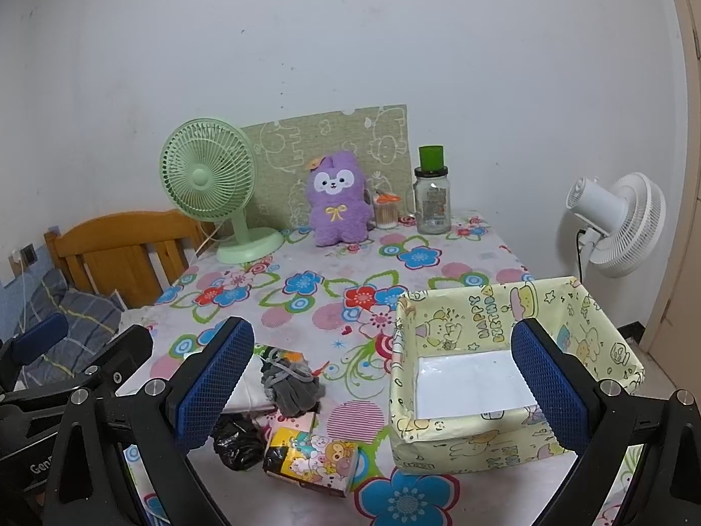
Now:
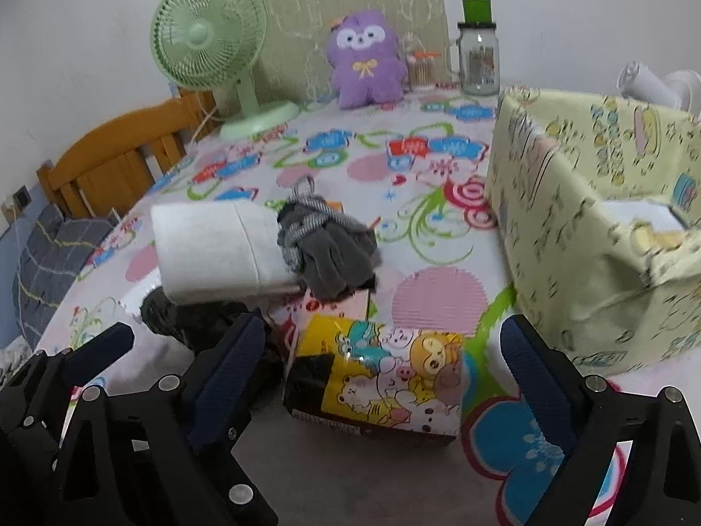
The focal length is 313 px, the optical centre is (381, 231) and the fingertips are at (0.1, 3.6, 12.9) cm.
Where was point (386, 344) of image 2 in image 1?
[314, 445]
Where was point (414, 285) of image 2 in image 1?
[342, 410]
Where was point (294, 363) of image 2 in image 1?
[269, 449]
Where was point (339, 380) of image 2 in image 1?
[290, 459]
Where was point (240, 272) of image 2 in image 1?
[241, 400]
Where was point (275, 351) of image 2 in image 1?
[259, 442]
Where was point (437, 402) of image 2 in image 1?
[336, 474]
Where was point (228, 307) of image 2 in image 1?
[233, 416]
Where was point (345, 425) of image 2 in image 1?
[292, 480]
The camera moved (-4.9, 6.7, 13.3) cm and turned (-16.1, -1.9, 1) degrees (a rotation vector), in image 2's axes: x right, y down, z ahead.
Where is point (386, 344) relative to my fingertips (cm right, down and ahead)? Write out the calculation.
Match in image 1: (314, 445)
Lens distortion: too large to triangulate
Estimated depth ≈ 12.9 cm
Right of the camera ≈ 0.2 cm
Down from the camera ≈ 4.9 cm
From the fingertips = (right, down, depth) - fingertips = (0.2, 4.9, 12.9) - (0.1, 3.6, 12.9) = (0.1, 1.3, 0.0) cm
Would the fingertips close on that exact spot? maybe
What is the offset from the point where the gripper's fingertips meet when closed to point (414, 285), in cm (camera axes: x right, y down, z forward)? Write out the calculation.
Match in image 1: (342, 410)
Lens distortion: too large to triangulate
Estimated depth ≈ 19.6 cm
Right of the camera = (x - centre x) × depth / focal length = (414 - 381) × 19.6 / 313 = 2.1 cm
Down from the camera = (y - centre y) × depth / focal length = (285 - 231) × 19.6 / 313 = 3.4 cm
From the fingertips = (right, down, depth) - fingertips = (2.1, 3.4, 19.6) - (0.1, 3.6, 12.9) = (2.0, -0.2, 6.7) cm
Would the fingertips close on that exact spot? no
